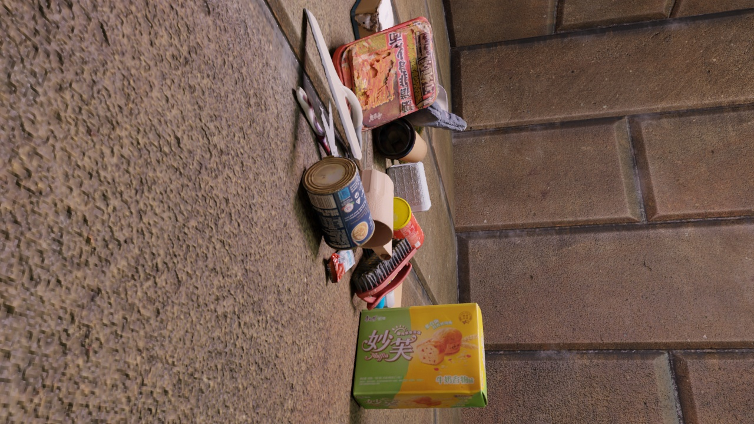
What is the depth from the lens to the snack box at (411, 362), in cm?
90.3
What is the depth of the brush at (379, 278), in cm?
94.6
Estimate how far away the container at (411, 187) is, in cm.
128.1
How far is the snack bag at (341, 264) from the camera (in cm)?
81.8
